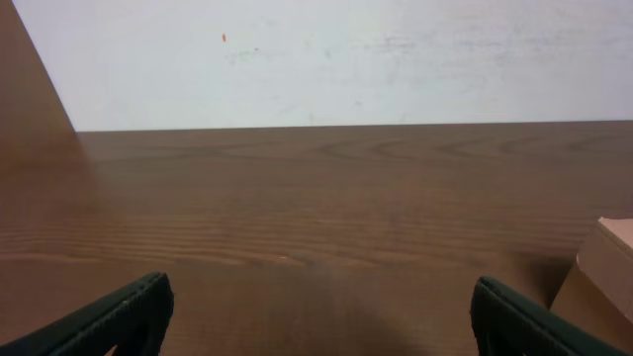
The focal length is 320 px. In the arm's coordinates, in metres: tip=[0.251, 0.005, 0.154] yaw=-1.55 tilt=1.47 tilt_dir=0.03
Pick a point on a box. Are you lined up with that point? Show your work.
Box: at (591, 305)
Spot straight below the gripper: below the image
Error right in the image ≈ 0.186 m
Error up in the image ≈ 0.081 m
Image right, in the arm's axes = (cos(yaw), sin(yaw)) = (cos(-1.55), sin(-1.55)) = (0.021, -1.000)
Image up, in the arm's axes = (-sin(yaw), cos(yaw)) = (1.000, 0.021)
Move = error right * image right + error up * image up = 0.186 * (0.021, -1.000) + 0.081 * (1.000, 0.021) = (0.085, -0.184) m
Target = tip + move = (0.251, 0.005) + (0.085, -0.184) = (0.336, -0.179) m
Distance to move = sqrt(0.085^2 + (-0.184)^2) = 0.203 m
Lined up (within 0.02 m)? 0.203 >= 0.02, so no
